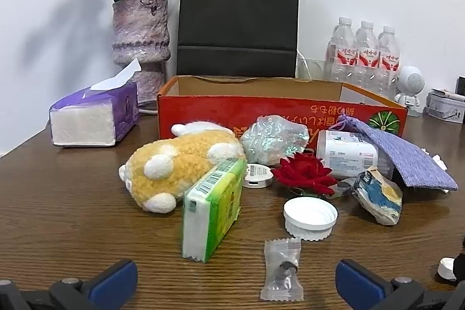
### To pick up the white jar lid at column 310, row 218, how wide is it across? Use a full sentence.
To grasp the white jar lid at column 310, row 218, the gripper must open about 40mm.

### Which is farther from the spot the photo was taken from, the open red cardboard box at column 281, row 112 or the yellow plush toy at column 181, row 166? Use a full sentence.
Between the open red cardboard box at column 281, row 112 and the yellow plush toy at column 181, row 166, the one lying at greater depth is the open red cardboard box.

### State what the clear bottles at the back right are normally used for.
Holding drinking water

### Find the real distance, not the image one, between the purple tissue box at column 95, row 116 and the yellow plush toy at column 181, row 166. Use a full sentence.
Going straight from the purple tissue box at column 95, row 116 to the yellow plush toy at column 181, row 166 covers 208mm.

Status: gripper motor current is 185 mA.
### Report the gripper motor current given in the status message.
185 mA

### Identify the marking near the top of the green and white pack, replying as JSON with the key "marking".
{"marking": "barcode"}

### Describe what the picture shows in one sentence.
A wooden tabletop holds a plush toy, tissues, a red flower, a white lid and other small items in front of an open red box, with two gripper fingers at the bottom edge.

